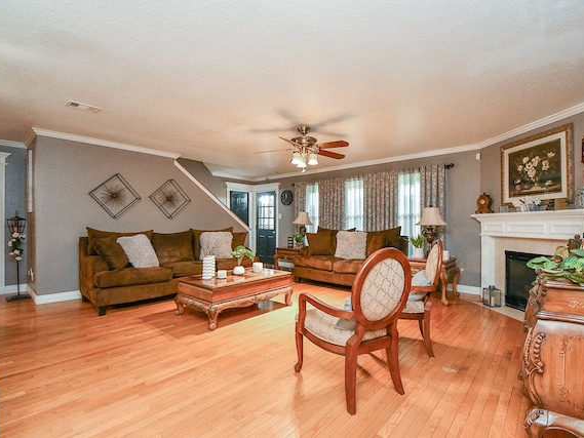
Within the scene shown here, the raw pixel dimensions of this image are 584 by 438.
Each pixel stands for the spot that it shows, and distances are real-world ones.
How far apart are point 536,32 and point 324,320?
2388 mm

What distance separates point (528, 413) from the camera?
1.52 m

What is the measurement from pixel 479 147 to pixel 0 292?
25.8 feet

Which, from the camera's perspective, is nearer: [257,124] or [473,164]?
[257,124]

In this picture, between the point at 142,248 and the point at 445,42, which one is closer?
the point at 445,42

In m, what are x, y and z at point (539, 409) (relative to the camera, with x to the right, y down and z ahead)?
(1.22, 0.95, 1.49)

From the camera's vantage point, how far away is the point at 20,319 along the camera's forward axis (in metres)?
3.39

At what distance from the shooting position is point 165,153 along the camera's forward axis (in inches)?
212

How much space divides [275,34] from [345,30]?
462 mm

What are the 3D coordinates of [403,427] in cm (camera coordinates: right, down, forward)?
(63, 117, 168)

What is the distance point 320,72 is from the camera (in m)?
2.50

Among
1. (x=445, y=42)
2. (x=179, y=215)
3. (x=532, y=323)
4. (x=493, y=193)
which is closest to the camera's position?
(x=532, y=323)

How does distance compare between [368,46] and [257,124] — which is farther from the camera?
[257,124]

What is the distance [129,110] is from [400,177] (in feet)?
15.0

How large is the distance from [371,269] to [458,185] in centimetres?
409

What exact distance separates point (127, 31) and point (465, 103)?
315 centimetres

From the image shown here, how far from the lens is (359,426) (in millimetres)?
1680

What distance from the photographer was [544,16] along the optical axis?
182 cm

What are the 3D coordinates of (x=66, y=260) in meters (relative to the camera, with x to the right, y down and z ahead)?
(-3.32, 0.60, 4.29)

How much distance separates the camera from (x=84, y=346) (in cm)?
270

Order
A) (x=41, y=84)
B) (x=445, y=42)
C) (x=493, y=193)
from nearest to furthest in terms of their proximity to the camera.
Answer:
(x=445, y=42), (x=41, y=84), (x=493, y=193)

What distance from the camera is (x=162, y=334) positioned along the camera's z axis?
3.00 metres

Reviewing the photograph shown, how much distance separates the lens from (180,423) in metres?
1.68
